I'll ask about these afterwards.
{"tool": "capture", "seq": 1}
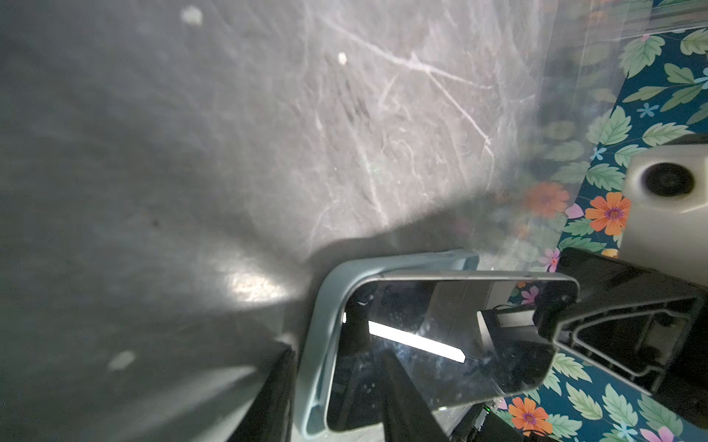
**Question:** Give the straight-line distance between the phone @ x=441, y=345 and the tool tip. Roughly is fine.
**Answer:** Roughly 5cm.

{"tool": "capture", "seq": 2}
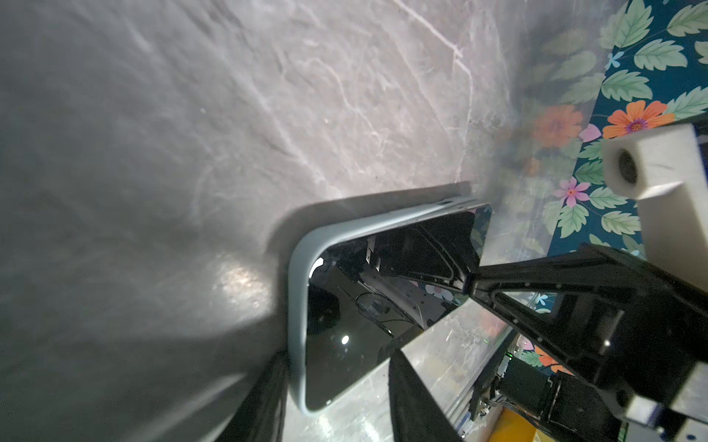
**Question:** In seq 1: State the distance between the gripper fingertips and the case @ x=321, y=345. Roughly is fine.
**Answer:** Roughly 1cm.

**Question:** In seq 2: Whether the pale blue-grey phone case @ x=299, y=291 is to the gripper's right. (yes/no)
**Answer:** No.

